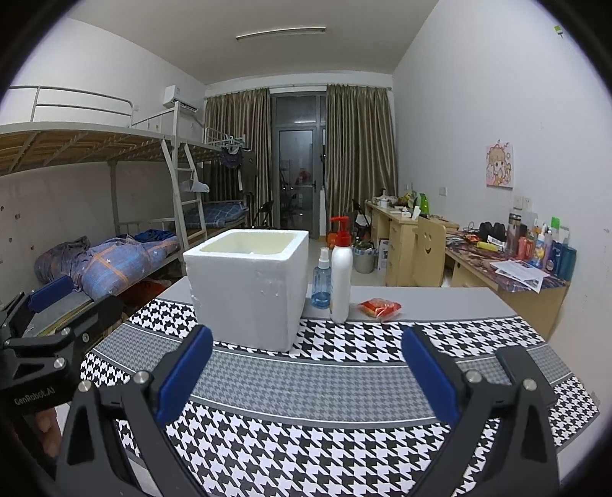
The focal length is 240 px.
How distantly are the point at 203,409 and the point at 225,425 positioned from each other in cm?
4.0

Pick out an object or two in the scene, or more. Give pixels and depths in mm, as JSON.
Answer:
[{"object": "small blue spray bottle", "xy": [321, 285], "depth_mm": 485}, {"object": "small red soft packet", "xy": [380, 308], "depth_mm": 447}]

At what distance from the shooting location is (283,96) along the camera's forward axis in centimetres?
341.6

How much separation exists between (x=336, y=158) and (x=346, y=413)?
3808 mm

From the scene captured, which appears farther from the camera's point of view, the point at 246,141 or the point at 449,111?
the point at 246,141

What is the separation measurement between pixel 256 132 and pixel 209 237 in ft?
6.893

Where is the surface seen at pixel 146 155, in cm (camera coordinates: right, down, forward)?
(-180.5, -118.6, 199.4)

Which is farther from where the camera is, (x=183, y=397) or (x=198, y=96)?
(x=198, y=96)

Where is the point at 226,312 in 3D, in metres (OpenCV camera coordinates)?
(-0.125, 0.082, 0.349)

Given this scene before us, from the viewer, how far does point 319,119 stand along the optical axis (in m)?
3.498

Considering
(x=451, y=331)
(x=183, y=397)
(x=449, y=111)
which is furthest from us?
(x=449, y=111)

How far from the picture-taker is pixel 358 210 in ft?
10.526

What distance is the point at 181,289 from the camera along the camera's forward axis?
56.5 cm

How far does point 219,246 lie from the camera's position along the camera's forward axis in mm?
420

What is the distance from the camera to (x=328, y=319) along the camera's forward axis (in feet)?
1.489

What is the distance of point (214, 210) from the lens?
3411mm

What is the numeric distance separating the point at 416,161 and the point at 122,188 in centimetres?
364.6

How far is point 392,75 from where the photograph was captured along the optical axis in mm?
2937
